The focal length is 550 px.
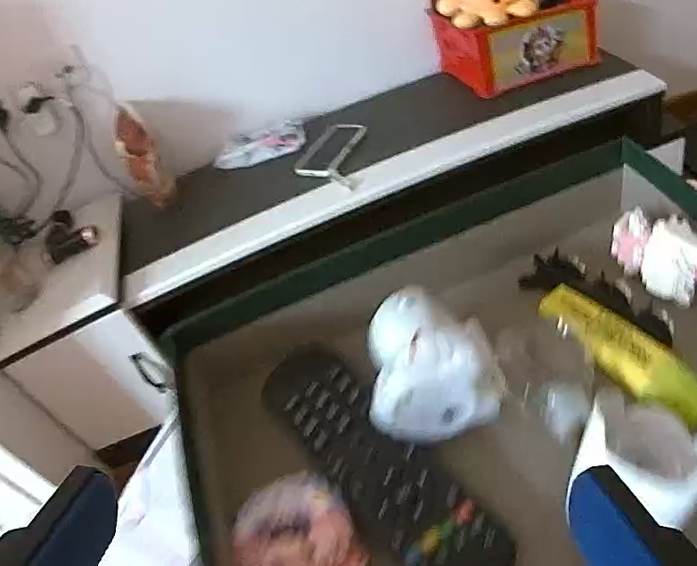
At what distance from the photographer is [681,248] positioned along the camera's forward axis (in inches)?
9.20

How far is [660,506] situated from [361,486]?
0.123 meters

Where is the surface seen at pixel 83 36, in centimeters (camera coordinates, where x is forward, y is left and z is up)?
(93.0, 52.5, 50.0)

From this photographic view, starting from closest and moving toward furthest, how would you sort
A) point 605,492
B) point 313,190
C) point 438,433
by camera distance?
point 605,492, point 438,433, point 313,190

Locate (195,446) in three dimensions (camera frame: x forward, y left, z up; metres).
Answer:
(0.227, 0.067, -0.071)

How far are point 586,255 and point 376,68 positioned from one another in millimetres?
1004

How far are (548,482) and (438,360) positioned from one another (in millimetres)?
74

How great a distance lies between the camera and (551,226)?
0.299 m

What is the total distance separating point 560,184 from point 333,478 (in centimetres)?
19.4

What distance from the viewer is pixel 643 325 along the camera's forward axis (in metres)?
0.242

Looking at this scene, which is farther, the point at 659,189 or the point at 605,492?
the point at 659,189

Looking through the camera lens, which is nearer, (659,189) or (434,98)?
(659,189)

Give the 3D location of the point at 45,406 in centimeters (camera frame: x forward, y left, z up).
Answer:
(97.7, 61.5, -24.4)

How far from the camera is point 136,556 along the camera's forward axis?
238mm

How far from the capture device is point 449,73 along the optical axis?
119.4cm

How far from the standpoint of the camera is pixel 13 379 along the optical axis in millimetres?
909

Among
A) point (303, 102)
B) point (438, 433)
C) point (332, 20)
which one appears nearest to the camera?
point (438, 433)

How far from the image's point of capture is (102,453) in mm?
1117

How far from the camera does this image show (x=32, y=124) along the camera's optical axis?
0.985 meters

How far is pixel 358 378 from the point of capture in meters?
0.260

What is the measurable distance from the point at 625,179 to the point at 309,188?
0.747m

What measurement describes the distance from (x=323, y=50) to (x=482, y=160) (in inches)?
17.29

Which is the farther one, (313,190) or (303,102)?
(303,102)
